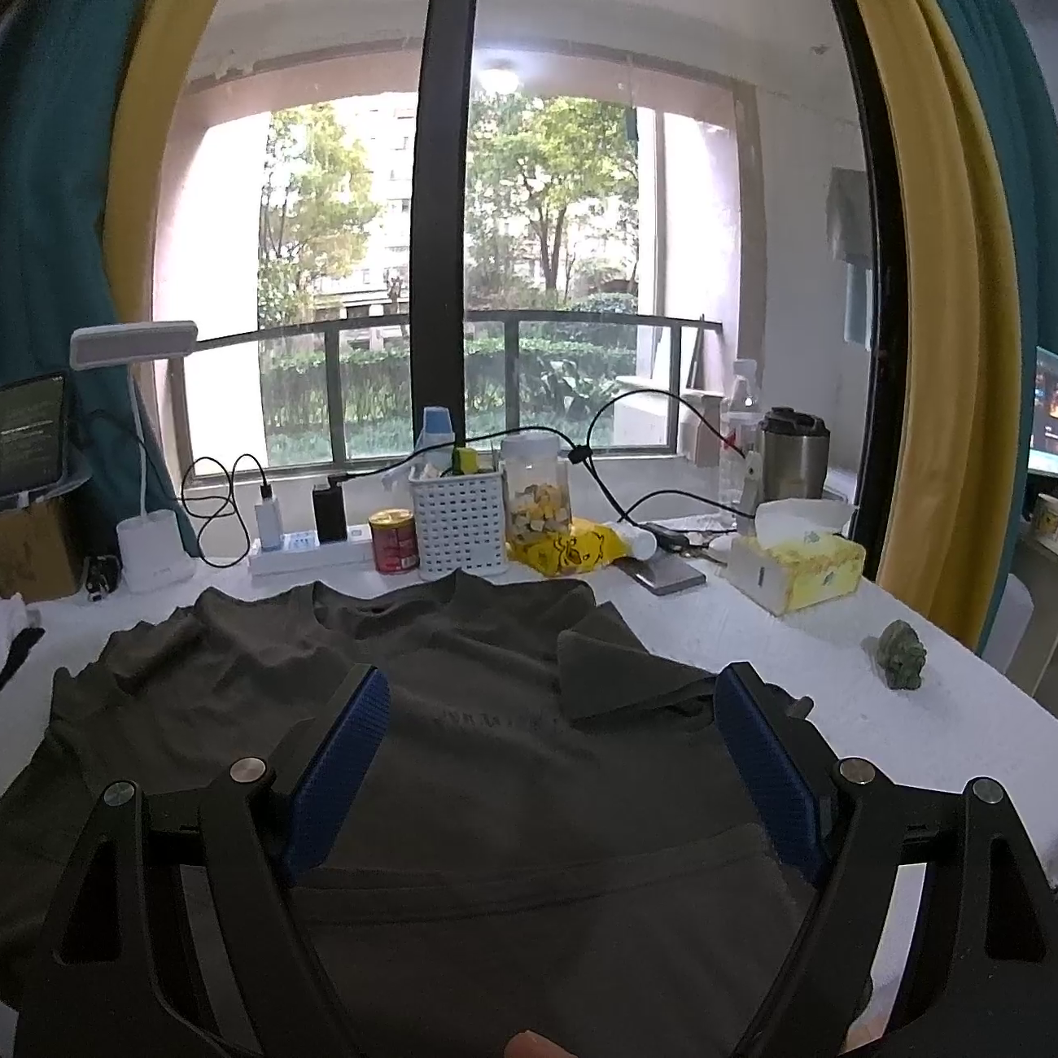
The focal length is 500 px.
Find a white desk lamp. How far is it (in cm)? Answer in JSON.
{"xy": [152, 553], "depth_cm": 49.7}
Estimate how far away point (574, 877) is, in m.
0.203
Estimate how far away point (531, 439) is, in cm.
53.5
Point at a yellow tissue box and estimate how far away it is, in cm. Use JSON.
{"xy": [803, 570], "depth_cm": 41.8}
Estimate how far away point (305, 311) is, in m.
1.779
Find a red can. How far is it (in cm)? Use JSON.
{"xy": [392, 526], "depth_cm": 54.1}
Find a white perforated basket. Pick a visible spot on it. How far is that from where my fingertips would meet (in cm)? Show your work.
Where the fingertips would meet: pixel (555, 669), depth: about 12.9 cm
White perforated basket: pixel (456, 512), depth: about 51.9 cm
Forward = object depth - fingertip depth = 51.9 - 12.9 = 39.0 cm
Right of the fingertips: about -10.1 cm
Down from the fingertips: about -5.7 cm
Straight-line distance = sqrt(forward^2 + right^2 + down^2) = sqrt(39.0^2 + (-10.1)^2 + (-5.7)^2) = 40.7 cm
